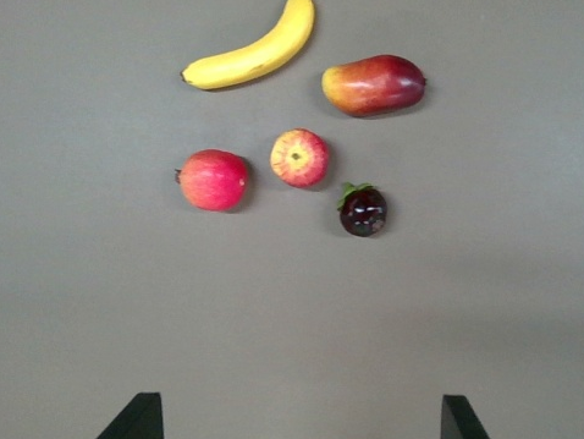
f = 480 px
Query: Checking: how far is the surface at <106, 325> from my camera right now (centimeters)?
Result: 67.6
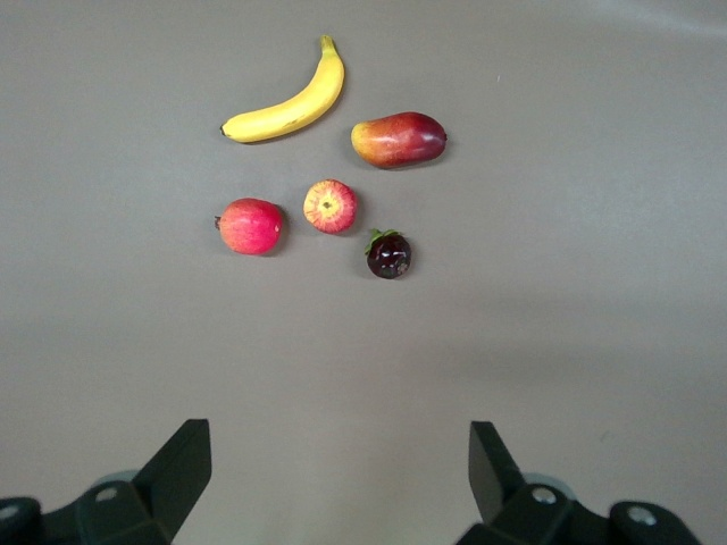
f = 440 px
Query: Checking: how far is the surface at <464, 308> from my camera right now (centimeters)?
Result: 62.5
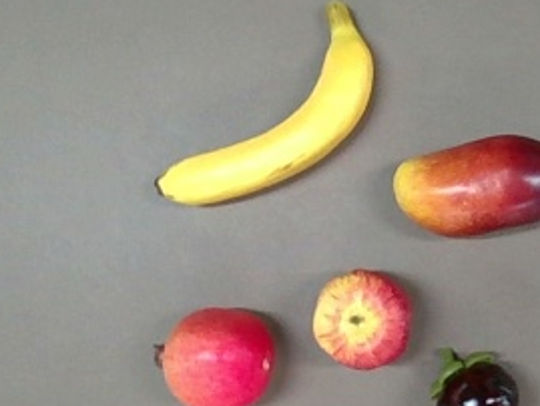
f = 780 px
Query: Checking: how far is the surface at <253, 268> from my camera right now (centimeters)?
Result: 60.4
